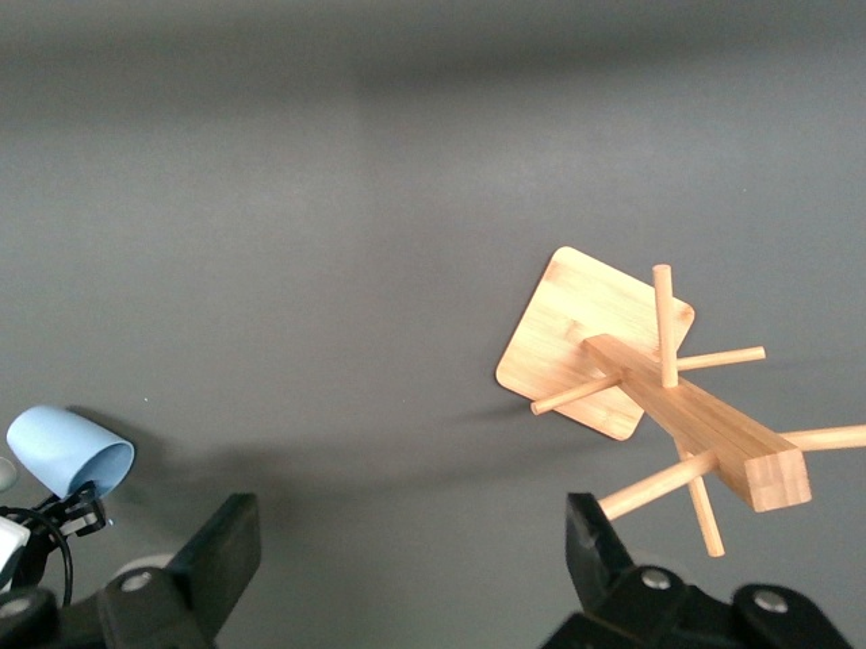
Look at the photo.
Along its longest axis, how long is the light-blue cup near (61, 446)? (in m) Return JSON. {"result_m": 0.122}
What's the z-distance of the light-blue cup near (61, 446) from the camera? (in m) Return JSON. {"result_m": 0.523}
